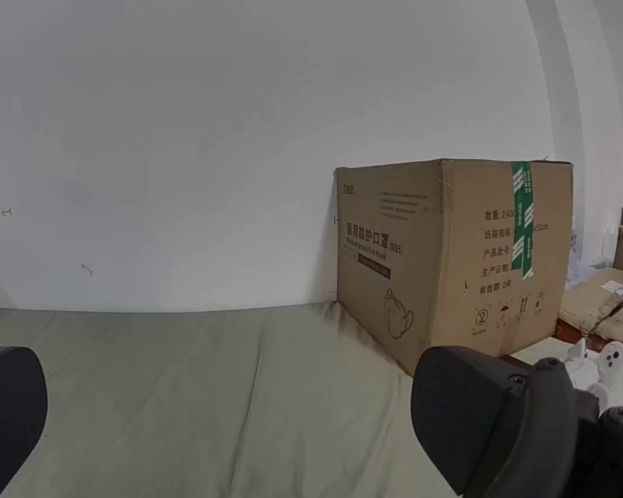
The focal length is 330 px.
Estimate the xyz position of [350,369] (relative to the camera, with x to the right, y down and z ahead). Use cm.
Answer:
(10.6, 29.7, 79.3)

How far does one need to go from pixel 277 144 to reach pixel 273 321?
61.1 centimetres

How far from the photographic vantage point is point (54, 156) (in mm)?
875

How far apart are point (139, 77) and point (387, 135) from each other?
96.3cm

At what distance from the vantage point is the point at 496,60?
4.434 feet

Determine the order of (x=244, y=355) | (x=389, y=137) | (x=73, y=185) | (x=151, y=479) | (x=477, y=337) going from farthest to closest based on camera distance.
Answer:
(x=389, y=137) → (x=73, y=185) → (x=244, y=355) → (x=477, y=337) → (x=151, y=479)

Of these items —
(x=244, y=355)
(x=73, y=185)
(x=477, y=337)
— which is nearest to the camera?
(x=477, y=337)

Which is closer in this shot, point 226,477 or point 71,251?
point 226,477

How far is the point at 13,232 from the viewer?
2.859 ft

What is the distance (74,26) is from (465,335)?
158.4 centimetres

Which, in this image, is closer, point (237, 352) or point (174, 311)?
point (237, 352)

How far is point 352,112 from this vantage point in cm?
117.8

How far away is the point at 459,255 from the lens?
26.75 inches

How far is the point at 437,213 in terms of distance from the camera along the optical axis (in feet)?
2.191

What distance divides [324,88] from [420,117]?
1.417 feet

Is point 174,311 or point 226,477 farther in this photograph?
point 174,311

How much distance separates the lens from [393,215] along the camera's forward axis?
844mm

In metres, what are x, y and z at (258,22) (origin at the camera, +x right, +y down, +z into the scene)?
(-0.154, -0.827, 1.004)

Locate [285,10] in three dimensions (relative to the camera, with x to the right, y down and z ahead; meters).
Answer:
(-0.049, -0.889, 1.024)

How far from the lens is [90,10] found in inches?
31.27

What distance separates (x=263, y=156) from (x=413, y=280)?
26.03 inches

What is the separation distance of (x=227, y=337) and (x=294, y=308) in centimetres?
31.4

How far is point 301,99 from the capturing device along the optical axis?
111.0 centimetres
